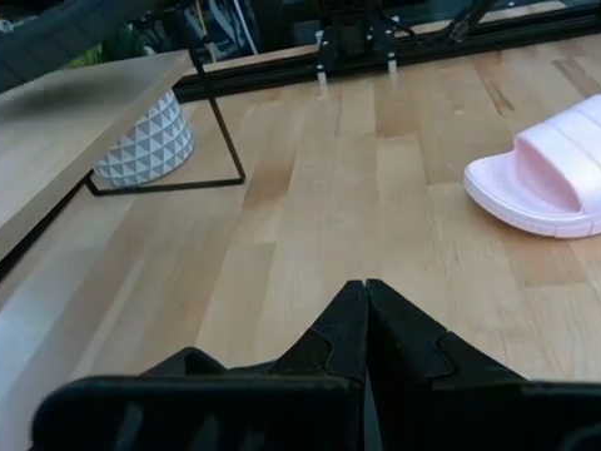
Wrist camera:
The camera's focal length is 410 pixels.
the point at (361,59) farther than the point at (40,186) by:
15.0 inches.
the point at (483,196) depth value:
12.4 inches.
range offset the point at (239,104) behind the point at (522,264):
13.8 inches.
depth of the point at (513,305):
10.4 inches.
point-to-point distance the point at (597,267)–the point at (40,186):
13.9 inches.
